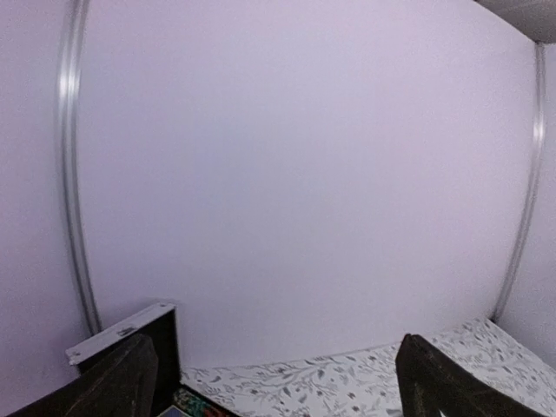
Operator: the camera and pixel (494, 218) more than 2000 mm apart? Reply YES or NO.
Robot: NO
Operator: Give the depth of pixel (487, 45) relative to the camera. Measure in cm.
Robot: Roughly 56.0 cm.
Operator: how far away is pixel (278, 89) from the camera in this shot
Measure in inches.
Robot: It's roughly 19.6 in from the lens.
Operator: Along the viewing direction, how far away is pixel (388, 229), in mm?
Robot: That's 614 mm.
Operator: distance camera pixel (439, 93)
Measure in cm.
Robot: Maybe 56.3 cm.
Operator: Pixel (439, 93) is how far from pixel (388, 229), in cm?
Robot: roughly 33.1 cm
